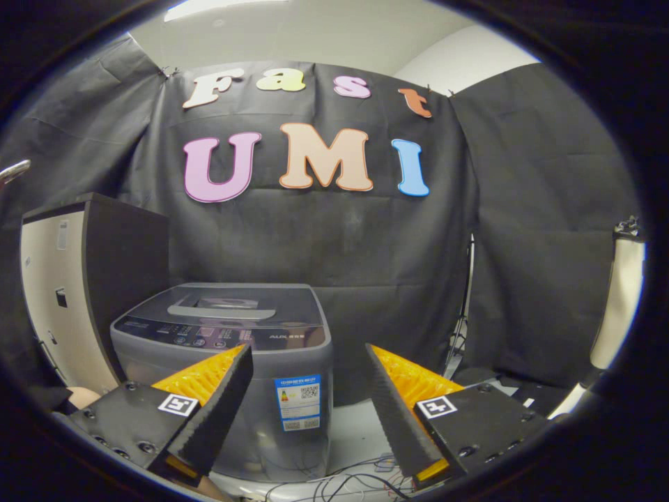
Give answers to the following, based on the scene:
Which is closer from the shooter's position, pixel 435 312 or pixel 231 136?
pixel 231 136

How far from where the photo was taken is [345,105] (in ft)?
2.67

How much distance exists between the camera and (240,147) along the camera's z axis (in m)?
0.71

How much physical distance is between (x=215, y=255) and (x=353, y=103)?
934 millimetres

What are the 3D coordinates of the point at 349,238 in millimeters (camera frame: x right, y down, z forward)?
(54, -53, 816)

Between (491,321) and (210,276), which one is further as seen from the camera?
(491,321)

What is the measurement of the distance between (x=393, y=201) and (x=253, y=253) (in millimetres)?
571

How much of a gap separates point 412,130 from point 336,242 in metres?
0.72

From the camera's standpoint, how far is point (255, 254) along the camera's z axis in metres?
0.74

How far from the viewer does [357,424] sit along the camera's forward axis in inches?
17.99

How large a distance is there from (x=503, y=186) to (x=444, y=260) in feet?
1.55

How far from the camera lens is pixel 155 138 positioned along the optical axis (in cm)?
60.8

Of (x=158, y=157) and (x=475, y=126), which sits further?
(x=475, y=126)

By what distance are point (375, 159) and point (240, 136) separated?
0.54 m

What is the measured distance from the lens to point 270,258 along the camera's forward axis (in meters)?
0.75

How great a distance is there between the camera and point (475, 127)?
79.6 centimetres

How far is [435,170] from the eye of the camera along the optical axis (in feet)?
2.94

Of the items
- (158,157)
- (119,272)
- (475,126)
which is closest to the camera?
(119,272)

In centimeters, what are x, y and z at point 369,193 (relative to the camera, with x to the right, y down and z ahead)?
(13.5, -24.9, 83.3)

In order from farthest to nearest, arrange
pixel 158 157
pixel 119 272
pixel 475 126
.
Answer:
1. pixel 475 126
2. pixel 158 157
3. pixel 119 272

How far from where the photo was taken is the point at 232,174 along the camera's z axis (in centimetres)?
71.4

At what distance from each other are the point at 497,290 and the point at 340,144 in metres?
0.96

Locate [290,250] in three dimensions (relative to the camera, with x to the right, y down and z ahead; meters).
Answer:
(-0.150, -0.002, 0.768)
